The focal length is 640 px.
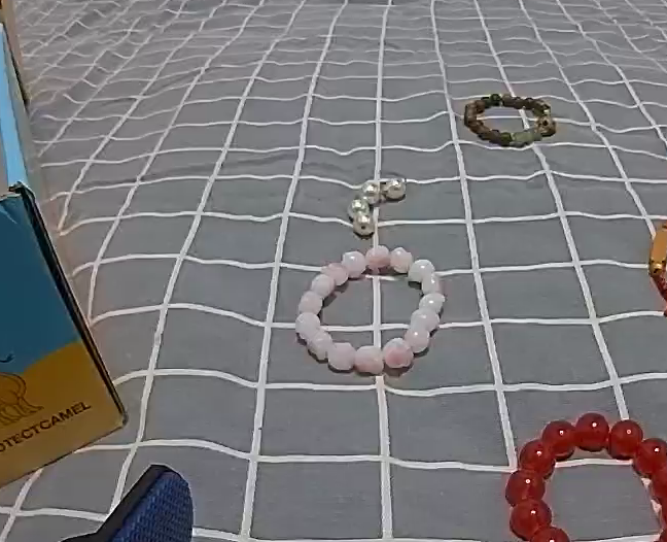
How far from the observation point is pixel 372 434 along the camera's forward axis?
0.235m

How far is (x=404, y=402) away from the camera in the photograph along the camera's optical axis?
9.71 inches

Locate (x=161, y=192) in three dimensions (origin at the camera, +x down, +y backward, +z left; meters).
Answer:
(-0.047, -0.366, 0.103)

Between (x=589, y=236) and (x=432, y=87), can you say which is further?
(x=432, y=87)

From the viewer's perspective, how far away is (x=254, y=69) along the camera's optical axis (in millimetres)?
502

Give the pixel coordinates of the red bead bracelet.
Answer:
(602, 509)

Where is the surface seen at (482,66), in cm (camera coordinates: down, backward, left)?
(-16.8, -48.7, -11.6)

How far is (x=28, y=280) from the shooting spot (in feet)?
0.631

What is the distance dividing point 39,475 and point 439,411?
0.546 feet

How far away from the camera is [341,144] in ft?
1.290

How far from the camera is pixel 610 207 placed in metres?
0.324

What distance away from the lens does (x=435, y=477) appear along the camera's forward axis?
0.217 meters

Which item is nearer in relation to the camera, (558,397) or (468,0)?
(558,397)

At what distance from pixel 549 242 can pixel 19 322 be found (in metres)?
0.245

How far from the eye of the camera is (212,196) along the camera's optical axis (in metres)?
0.358

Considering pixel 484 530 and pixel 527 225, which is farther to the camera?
pixel 527 225

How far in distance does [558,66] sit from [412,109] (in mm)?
153

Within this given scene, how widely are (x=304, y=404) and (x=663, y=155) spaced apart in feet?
0.931
